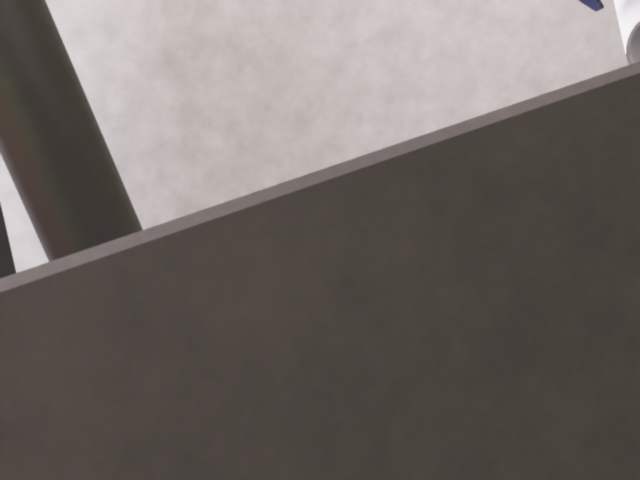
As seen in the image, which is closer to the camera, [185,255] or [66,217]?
[185,255]

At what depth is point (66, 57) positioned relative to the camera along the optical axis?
1.405 metres

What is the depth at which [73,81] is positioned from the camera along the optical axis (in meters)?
1.408

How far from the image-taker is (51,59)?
1389 mm

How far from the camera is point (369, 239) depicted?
98.3cm

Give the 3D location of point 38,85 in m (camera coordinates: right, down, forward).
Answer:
(-0.194, -0.107, 1.385)

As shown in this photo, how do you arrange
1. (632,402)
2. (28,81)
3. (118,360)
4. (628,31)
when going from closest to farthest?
(118,360) < (632,402) < (28,81) < (628,31)

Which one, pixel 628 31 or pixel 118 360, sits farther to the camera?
pixel 628 31

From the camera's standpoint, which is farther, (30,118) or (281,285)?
(30,118)

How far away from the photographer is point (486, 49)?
4310 mm

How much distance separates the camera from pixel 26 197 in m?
1.425

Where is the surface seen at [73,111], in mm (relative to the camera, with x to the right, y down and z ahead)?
(-172, -90, 1404)

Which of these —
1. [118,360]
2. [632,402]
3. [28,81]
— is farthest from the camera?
[28,81]

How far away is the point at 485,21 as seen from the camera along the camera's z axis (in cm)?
429.6

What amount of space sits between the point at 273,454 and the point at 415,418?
85 millimetres

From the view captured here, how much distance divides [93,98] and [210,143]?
0.266m

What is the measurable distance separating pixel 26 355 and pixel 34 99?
1.720 feet

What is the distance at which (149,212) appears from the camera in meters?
4.142

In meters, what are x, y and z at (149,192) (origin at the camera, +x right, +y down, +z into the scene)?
(-0.351, -0.098, 4.133)

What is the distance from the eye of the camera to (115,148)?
13.415ft

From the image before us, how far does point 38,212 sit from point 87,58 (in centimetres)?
264.2

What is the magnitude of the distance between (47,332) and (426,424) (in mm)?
223

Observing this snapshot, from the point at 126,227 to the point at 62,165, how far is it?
7.0 centimetres
